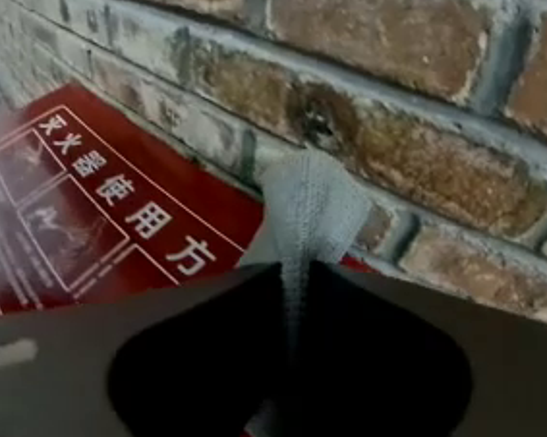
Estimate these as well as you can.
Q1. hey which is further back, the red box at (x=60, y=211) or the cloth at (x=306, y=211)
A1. the red box

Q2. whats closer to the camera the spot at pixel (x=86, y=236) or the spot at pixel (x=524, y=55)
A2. the spot at pixel (x=524, y=55)

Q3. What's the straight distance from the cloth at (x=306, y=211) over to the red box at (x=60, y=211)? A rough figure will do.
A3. approximately 0.17 metres

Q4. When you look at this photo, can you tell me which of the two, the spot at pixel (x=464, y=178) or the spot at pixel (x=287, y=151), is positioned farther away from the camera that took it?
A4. the spot at pixel (x=287, y=151)

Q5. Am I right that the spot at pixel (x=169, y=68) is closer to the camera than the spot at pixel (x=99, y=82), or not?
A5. yep

